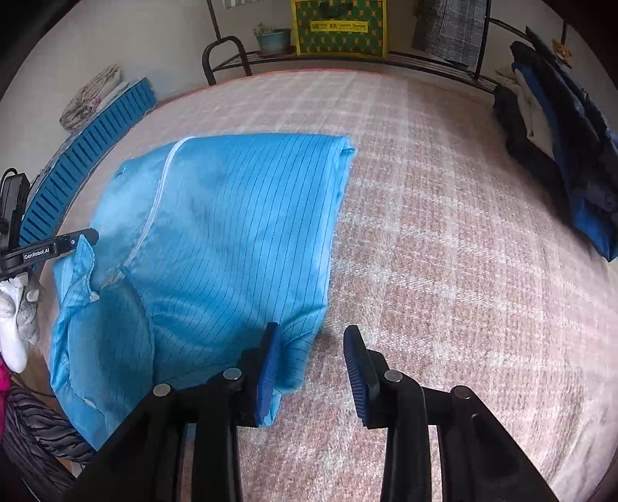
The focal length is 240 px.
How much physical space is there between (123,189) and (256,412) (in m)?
0.235

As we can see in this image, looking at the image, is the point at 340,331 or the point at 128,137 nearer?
the point at 340,331

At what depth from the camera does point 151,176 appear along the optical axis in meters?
0.168

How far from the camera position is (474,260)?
144mm

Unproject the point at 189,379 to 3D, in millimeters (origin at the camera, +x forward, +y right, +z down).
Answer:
(118, -73, 67)

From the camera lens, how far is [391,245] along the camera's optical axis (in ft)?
0.512

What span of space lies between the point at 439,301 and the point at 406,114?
0.231 metres

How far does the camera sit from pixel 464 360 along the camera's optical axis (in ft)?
0.380

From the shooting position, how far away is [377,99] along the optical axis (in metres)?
0.252

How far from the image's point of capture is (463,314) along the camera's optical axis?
5.08 inches

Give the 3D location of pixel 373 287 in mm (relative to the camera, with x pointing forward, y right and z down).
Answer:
(144, 39, 13)

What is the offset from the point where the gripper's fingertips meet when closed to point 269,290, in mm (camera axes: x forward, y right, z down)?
(2, -24, -24)

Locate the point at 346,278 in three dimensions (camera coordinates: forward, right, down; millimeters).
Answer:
(149, 22, 7)

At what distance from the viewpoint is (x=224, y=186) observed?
15.2cm

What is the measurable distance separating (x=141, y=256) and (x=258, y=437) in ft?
0.491

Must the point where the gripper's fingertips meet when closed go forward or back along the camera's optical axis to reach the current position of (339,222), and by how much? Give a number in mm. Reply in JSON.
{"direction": "forward", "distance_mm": 39}

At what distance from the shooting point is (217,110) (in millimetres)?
297

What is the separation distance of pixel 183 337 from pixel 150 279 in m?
0.050

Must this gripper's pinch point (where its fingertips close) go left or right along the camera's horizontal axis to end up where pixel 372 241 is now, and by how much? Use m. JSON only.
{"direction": "right", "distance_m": 0.041}

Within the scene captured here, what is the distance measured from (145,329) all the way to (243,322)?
7.1 centimetres

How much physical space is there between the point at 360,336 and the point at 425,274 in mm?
72

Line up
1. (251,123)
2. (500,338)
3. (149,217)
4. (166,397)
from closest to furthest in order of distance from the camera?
1. (166,397)
2. (500,338)
3. (149,217)
4. (251,123)

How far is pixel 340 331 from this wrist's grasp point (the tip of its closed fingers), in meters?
0.017

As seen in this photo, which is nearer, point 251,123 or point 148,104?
point 251,123

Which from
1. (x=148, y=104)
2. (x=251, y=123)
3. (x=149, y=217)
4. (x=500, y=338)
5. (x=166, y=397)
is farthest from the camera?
(x=148, y=104)

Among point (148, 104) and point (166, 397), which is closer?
point (166, 397)

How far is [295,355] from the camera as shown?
121mm
